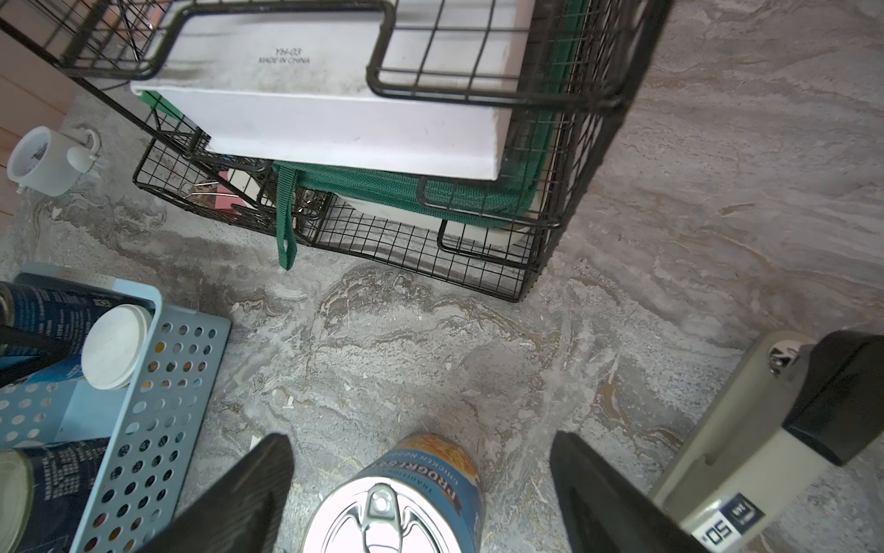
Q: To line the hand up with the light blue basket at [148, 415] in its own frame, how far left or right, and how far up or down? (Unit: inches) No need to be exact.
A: 9 inches left; 5 inches down
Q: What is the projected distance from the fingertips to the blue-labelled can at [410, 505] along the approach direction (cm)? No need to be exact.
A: 2 centimetres
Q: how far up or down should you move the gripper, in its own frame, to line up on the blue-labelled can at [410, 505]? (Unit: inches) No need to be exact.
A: 3 inches down
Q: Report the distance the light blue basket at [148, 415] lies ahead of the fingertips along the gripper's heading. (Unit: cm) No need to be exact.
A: 12 centimetres
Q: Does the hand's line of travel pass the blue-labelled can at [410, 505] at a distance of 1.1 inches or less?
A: no
